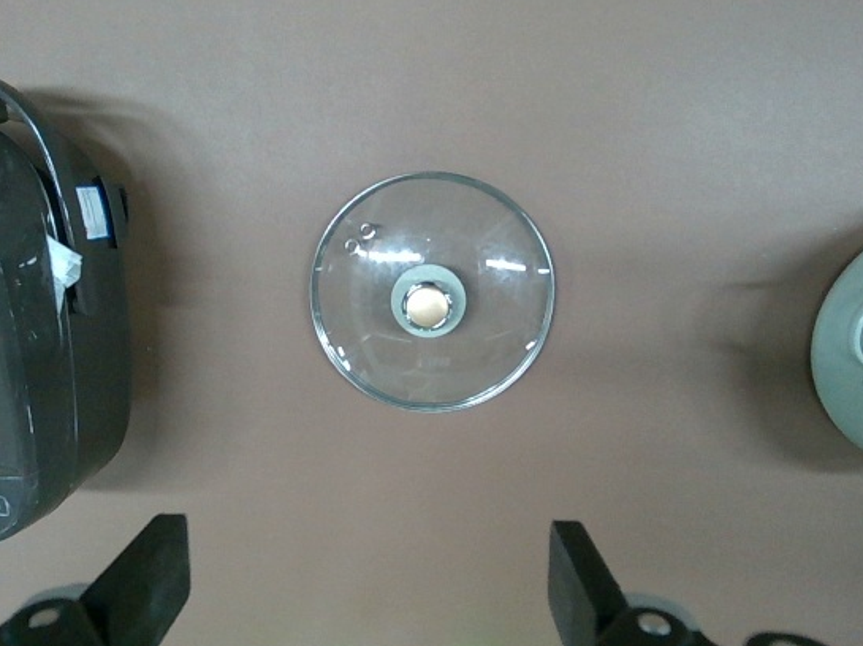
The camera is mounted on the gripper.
The lid @ (433, 276), left or right of the fingertips, and how much in inches? Use a full sentence.
Answer: The lateral move that lines the hand up with the lid @ (433, 276) is 1.3 inches to the right.
Along the direction of approach, how far does the lid @ (433, 276) lie ahead of the tips in inches? Use a full sentence.
Answer: Depth-wise, along the approach, the lid @ (433, 276) lies in front of the fingers by 16.3 inches.
Homework: in the wrist camera image, how far above or below the gripper axis is the lid @ (433, 276) in inches? Use a full sentence.
Answer: The end-effector-frame vertical offset from the gripper line to the lid @ (433, 276) comes out to 2.7 inches up.
